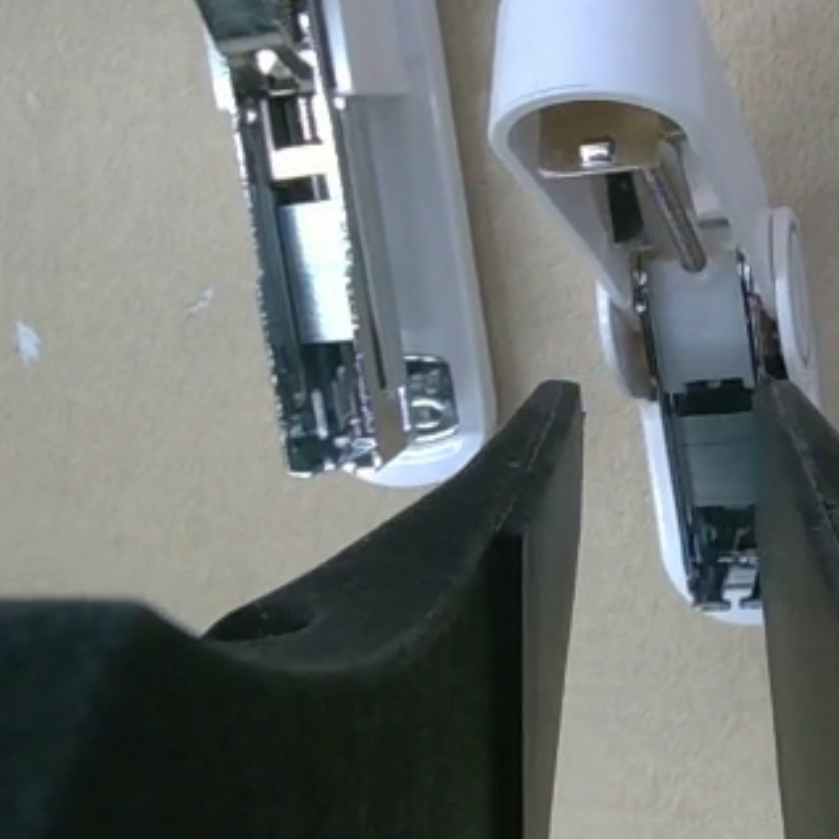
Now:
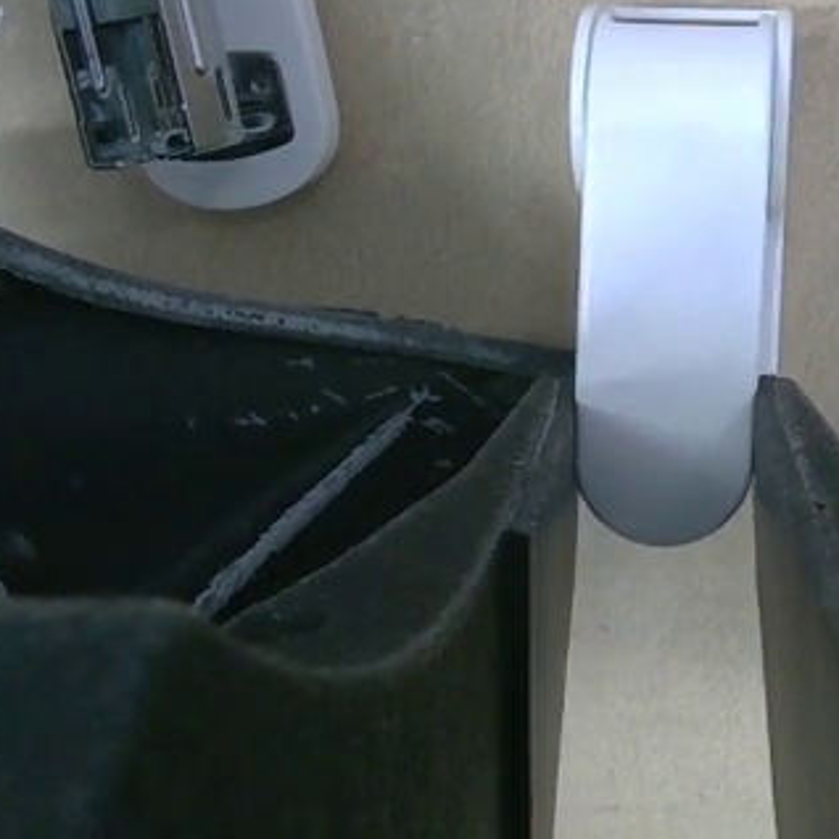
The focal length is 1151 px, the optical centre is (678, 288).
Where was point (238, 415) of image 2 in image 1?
moved
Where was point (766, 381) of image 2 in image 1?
on the gripper
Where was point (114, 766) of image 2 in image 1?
on the gripper
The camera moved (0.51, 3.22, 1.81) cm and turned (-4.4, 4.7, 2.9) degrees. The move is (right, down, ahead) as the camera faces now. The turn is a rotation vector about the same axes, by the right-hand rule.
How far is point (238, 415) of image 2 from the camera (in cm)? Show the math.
In image 1: it moved, so can't triangulate
Depth ≈ 13.0 cm
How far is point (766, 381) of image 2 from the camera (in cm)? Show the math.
In image 1: it moves with the camera, so can't triangulate
Depth ≈ 13.9 cm
